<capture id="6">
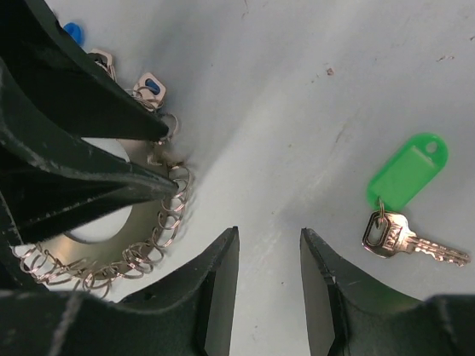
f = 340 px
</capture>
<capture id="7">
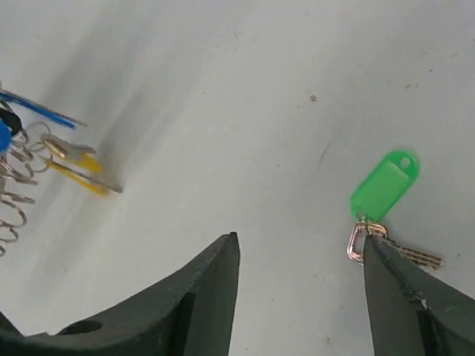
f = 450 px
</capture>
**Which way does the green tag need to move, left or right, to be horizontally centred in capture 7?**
left

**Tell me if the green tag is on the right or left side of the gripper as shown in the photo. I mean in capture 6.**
right

